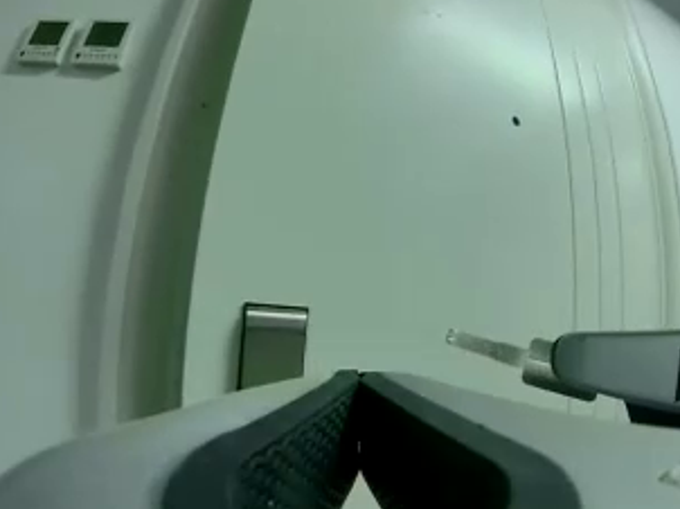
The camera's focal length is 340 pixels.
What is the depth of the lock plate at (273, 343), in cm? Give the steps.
True size ≈ 6.7 cm
Edges: (239, 345), (304, 349)
Apparent size = √((304 − 239)² + (349 − 345)²) = 65 px
Distance = focal length × true size / apparent size = 340 × 6.7 / 65 = 35.0 cm
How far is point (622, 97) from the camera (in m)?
0.633
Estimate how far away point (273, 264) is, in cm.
34.9
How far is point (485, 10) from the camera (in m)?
0.533
